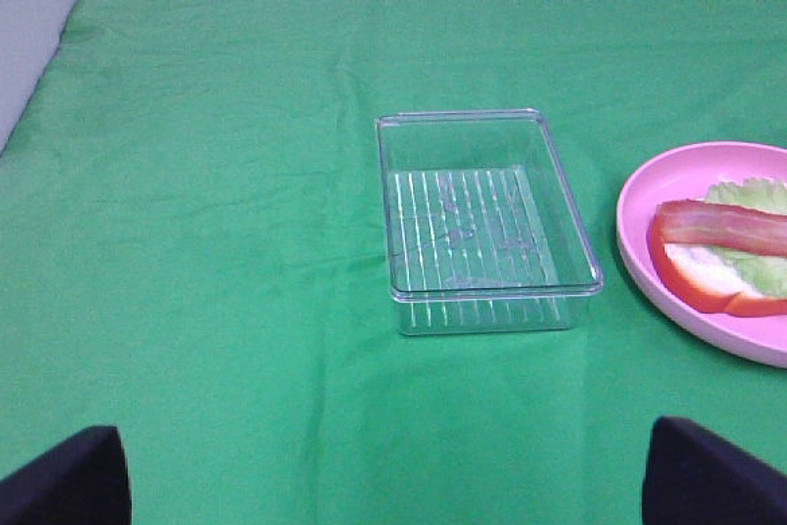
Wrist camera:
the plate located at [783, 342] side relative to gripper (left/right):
right
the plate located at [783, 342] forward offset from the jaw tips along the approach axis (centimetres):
29.0
